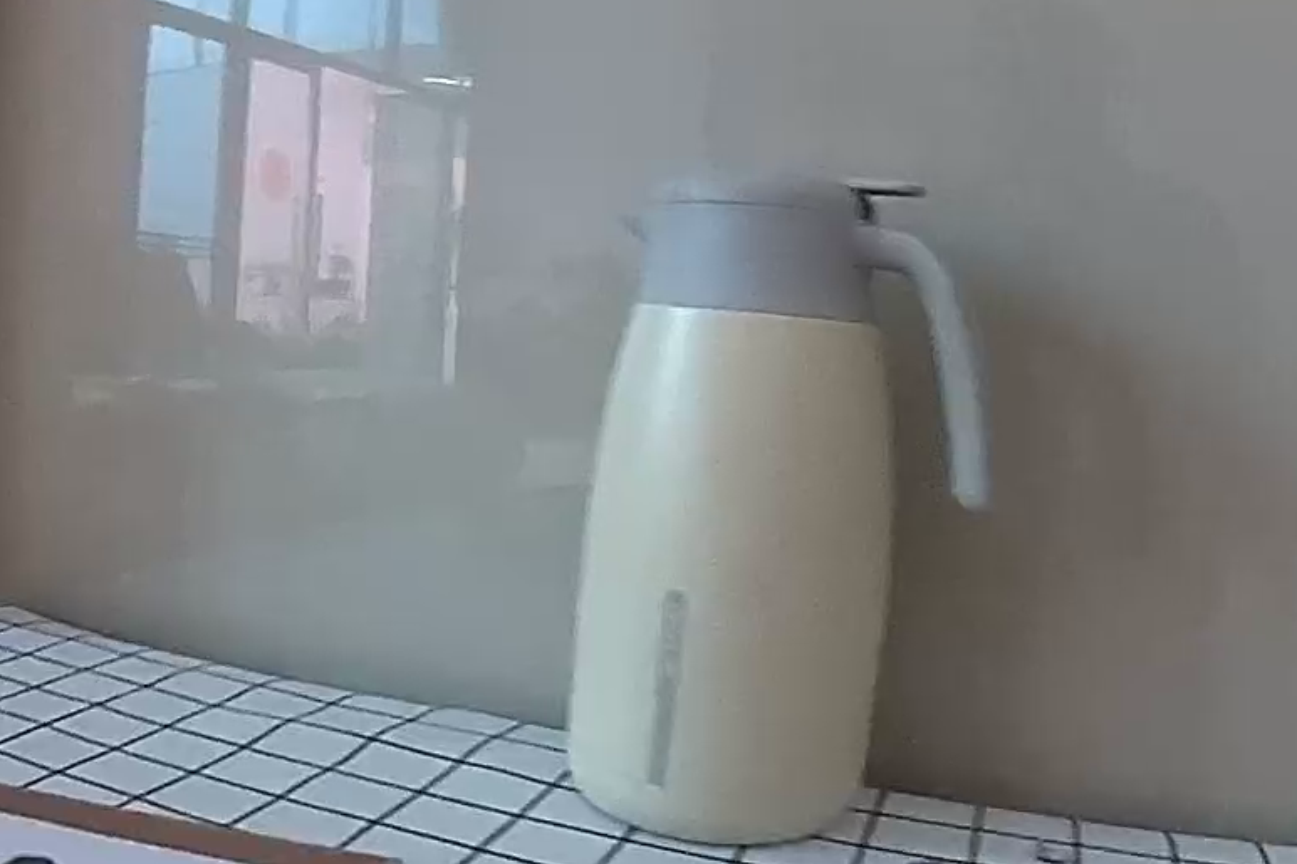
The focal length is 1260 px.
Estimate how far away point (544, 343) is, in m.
0.629
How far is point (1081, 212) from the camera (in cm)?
50.9
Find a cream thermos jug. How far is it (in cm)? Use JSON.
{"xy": [742, 499], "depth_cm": 47.5}
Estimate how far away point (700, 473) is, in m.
0.480
